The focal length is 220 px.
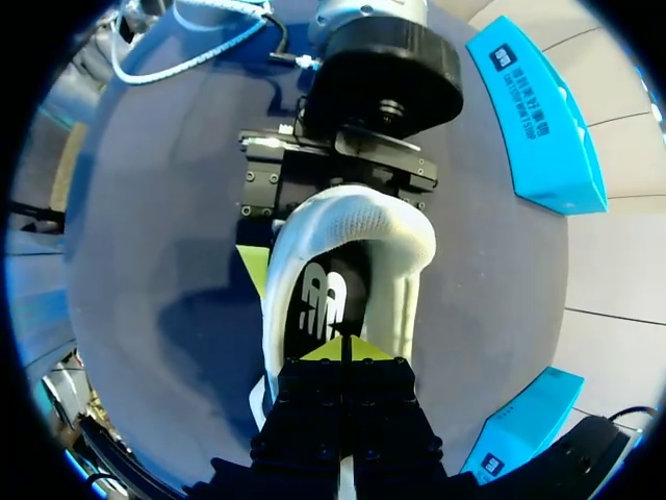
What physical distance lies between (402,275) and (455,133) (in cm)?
23.3

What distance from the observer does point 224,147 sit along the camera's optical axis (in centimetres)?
15.2

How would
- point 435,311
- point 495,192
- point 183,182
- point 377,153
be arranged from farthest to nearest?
1. point 495,192
2. point 435,311
3. point 183,182
4. point 377,153

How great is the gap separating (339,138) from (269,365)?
125 millimetres

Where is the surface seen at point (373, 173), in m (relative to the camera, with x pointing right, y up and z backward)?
(0.023, 0.076, -0.189)

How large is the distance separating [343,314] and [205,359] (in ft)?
0.449

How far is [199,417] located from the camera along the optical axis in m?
0.143

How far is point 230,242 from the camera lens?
0.158 m

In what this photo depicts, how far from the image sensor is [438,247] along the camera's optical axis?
0.211 m

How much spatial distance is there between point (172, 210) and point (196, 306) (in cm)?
8.5

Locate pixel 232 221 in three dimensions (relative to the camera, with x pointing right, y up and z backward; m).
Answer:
(-0.093, 0.028, -0.158)

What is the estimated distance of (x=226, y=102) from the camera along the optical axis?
148 millimetres

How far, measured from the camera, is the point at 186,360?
0.144m

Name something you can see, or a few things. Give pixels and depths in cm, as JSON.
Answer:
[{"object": "dark insole", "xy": [324, 306], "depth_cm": 13.8}]

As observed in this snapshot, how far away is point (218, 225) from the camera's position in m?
0.154

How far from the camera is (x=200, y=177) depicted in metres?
0.147

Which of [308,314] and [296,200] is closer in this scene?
[308,314]

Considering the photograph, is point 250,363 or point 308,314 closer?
point 308,314
